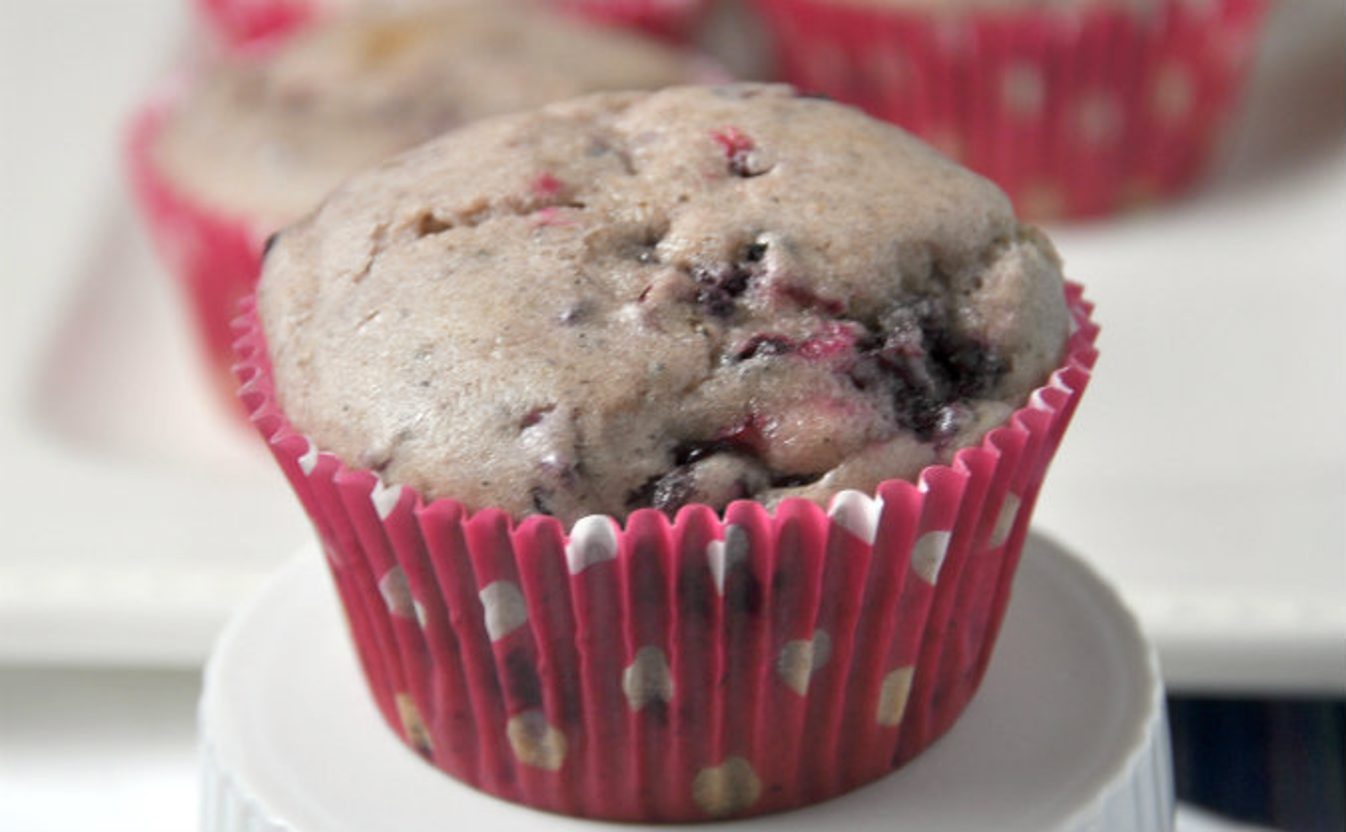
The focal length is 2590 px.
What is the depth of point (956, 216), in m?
0.22
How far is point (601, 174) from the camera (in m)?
0.23
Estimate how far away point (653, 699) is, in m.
0.22
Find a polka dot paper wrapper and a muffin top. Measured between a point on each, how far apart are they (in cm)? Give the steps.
Polka dot paper wrapper: at (676, 621), depth ≈ 21.4 cm
Muffin top: at (659, 306), depth ≈ 21.5 cm
Offset across the image ≈ 2.6 cm
Depth offset = 21.5 - 21.4 = 0.1 cm
Straight-line distance = √(offset across the image² + depth offset²) = √(2.6² + 0.1²) = 2.6 cm
